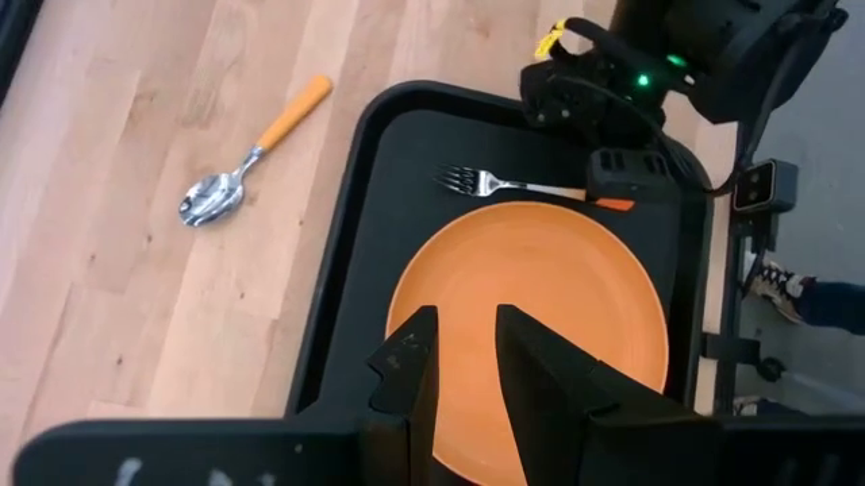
Compared to the tray @ (434, 123), is the spoon @ (214, 196) more to the left or to the right in this photo? Return JSON.
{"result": "left"}

Direction check: does moving the spoon @ (214, 196) to the fork @ (466, 181) mean going left or right in the image? Return JSON.
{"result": "right"}

Is the plate @ (527, 255) past the 20 cm mark from the gripper's fingertips when measured in a straight line? Return JSON.
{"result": true}

Will moving the gripper forward by 66 cm overshoot the tray @ (434, 123) at the fingertips? Return JSON.
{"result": true}

Judging by the image, which way, down or up, should the spoon @ (214, 196) go to reach the tray @ (434, 123)? Return JSON.
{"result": "up"}

In the image, should the plate @ (527, 255) move up or down to reach the fork @ (466, 181)? Return JSON.
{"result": "up"}

